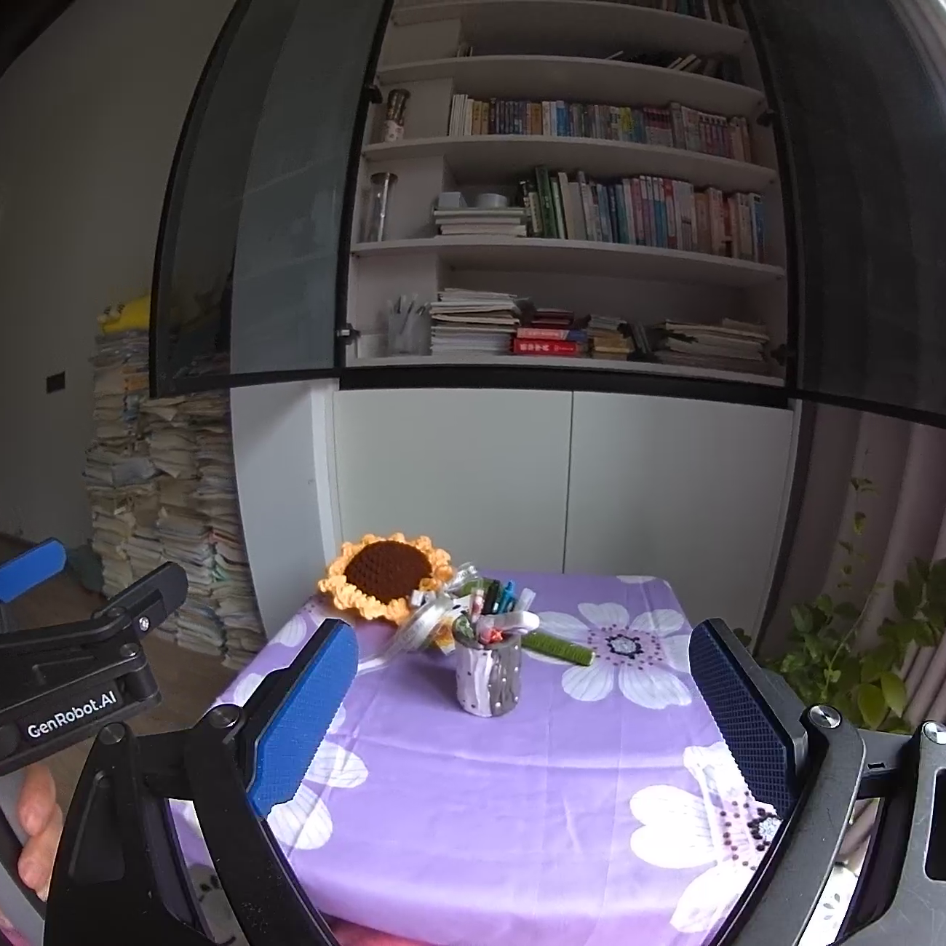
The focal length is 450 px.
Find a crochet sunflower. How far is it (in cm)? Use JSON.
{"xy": [373, 576], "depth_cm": 61.1}
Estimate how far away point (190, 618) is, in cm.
113.7
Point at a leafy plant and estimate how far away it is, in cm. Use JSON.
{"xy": [821, 665], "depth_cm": 58.2}
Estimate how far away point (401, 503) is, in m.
0.977
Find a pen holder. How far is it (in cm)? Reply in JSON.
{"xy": [486, 674], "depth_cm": 42.3}
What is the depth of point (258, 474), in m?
0.901
